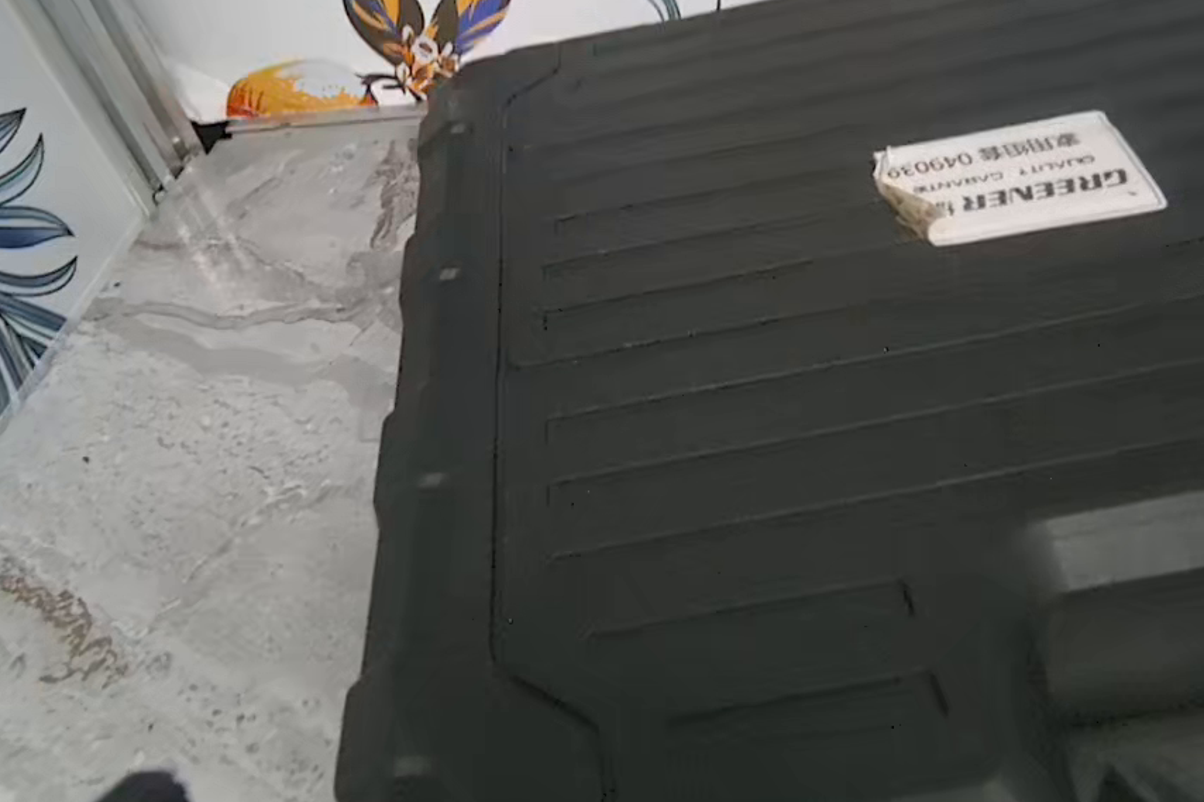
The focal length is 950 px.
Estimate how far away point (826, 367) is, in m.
0.21
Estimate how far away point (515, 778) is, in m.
0.16
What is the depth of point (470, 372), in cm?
22.8
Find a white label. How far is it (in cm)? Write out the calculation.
Position in the image: (1008, 181)
Opposite edges: (886, 200), (1136, 159)
Span in the image = √((1136 - 886)² + (200 - 159)²) = 253 px
Actual span ≈ 6.6 cm
Depth = focal length · actual span / span in the image = 950 · 6.6 / 253 = 24.8 cm
